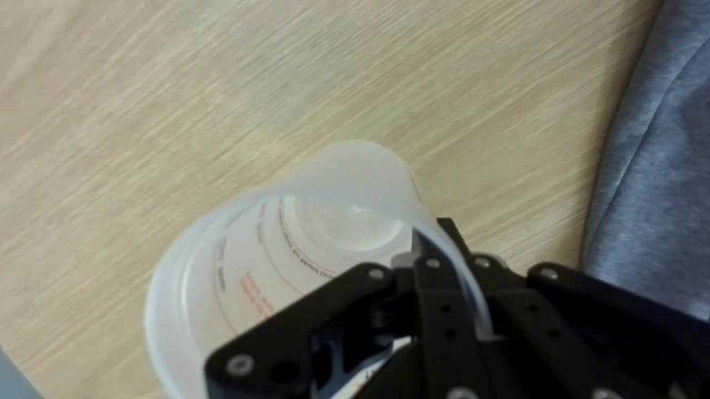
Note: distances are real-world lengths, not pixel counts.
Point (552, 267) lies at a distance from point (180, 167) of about 8.3 inches.
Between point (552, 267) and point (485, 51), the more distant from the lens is point (485, 51).
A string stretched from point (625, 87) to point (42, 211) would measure 14.0 inches.
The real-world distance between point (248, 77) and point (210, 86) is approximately 0.9 inches.
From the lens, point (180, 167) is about 9.6 inches away.
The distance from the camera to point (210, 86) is 9.0 inches.
